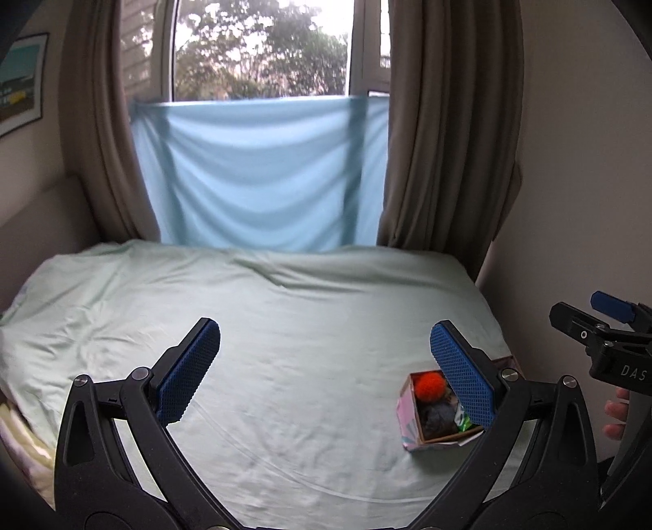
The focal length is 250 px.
Between the point at [157, 98] and the point at [417, 319], the greater distance from the camera belongs to the point at [157, 98].
Between the point at [190, 188] and the point at [181, 120], the greater distance from the camera belongs to the point at [190, 188].
The point at [249, 208] has a depth from the camera of 108.3 cm.
From where the picture was taken, the point at [334, 140] is about 94.6 cm away.
